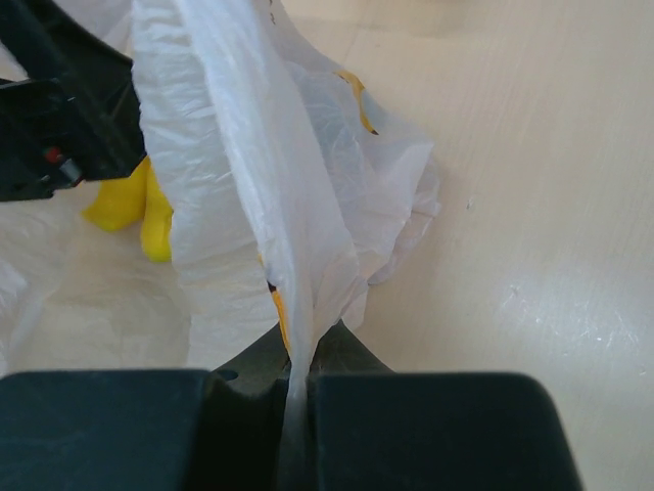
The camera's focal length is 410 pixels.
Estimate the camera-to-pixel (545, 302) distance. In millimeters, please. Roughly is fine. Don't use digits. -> two hundred sixty-seven millimetres
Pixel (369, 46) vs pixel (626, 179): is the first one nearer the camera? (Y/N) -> N
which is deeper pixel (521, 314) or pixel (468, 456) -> pixel (521, 314)
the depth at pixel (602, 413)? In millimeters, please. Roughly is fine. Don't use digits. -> two hundred forty-seven millimetres
